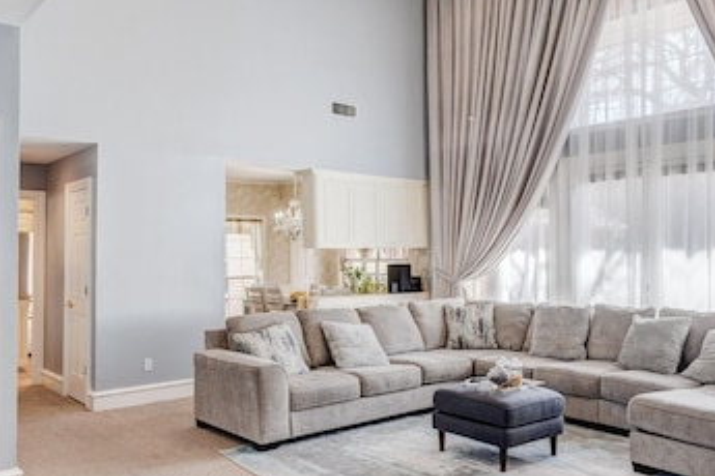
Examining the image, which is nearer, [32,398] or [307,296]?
[32,398]

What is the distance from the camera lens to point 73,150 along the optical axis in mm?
6554

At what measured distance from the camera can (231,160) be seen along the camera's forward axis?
23.2 feet

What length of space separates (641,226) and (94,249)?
5015 millimetres

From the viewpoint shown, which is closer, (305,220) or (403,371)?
(403,371)

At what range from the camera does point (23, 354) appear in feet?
28.3

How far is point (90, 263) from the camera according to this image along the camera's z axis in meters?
6.28

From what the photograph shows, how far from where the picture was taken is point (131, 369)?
20.8 feet

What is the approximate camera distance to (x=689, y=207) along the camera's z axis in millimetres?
5733

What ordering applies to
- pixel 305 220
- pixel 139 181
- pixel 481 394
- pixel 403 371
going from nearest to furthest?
pixel 481 394
pixel 403 371
pixel 139 181
pixel 305 220

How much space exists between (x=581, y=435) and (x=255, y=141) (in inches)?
171

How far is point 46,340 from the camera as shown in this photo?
7305 millimetres

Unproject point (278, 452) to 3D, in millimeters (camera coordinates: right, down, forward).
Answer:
(-524, 1464, 4602)

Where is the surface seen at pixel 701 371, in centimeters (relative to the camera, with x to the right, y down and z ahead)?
(249, 97, 460)

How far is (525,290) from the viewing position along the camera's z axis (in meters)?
7.34

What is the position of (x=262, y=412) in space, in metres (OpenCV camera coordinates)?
(-0.63, 1.19, 4.59)

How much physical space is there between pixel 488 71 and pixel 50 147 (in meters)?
4.63

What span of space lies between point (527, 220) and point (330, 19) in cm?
324

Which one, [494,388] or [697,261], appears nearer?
[494,388]

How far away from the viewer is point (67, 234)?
6.84 metres

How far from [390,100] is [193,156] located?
8.96 feet

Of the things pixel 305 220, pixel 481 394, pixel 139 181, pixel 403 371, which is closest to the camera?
pixel 481 394

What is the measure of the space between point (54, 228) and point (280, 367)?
3.71 m
